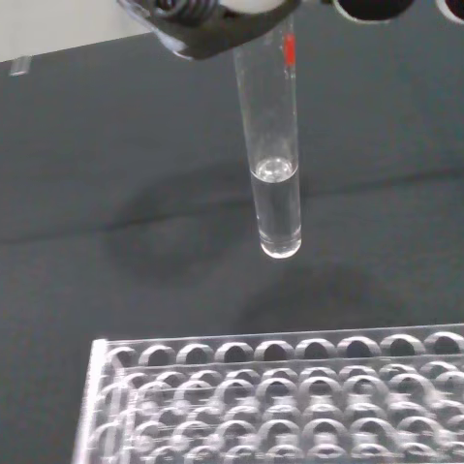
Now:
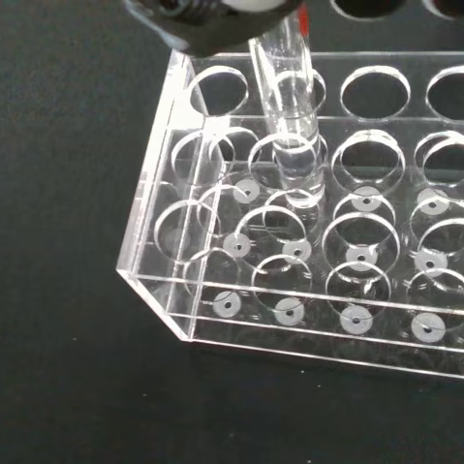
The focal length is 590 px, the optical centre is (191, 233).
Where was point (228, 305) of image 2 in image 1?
out of view
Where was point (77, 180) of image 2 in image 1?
[39, 412]
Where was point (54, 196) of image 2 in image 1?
[24, 424]
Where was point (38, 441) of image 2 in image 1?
out of view
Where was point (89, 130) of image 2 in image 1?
[45, 378]
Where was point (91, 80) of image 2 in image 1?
[45, 344]
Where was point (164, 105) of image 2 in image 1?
[90, 372]
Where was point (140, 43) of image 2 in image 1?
[76, 318]
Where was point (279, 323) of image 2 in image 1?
out of view
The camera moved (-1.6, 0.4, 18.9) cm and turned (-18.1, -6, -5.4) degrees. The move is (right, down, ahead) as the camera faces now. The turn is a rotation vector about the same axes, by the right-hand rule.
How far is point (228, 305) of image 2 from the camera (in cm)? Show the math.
Match in image 1: out of view, so can't triangulate
Depth by eye ≈ 22.9 cm
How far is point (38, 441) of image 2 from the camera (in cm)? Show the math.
Match in image 1: out of view, so can't triangulate
Depth by eye ≈ 22.6 cm
